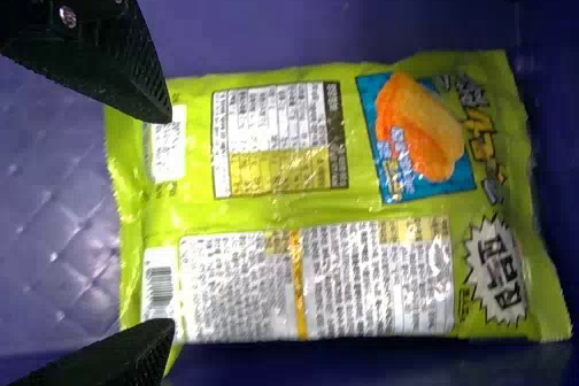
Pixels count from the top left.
Q1. how long is the snack bag at (353, 205)
A1. Estimated 0.223 metres.

Q2. For my lab report, what is the width of the snack bag at (353, 205)?
A2. 0.137 metres, roughly.

